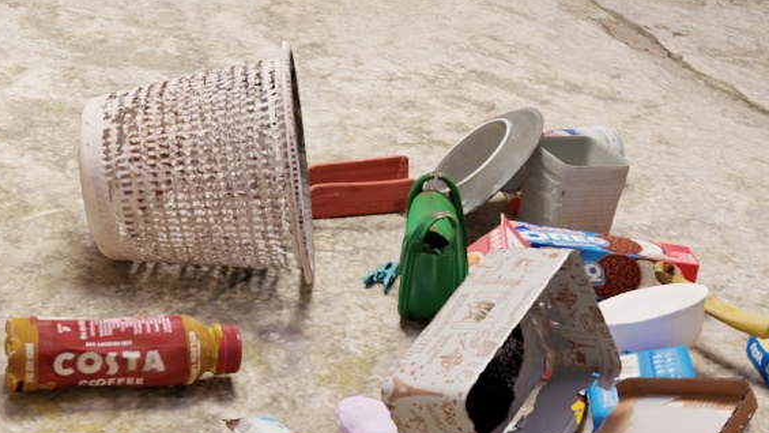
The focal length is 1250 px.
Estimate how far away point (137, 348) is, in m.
0.950
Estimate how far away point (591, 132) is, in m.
1.491
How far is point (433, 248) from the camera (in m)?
1.155
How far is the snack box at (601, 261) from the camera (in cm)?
130.1
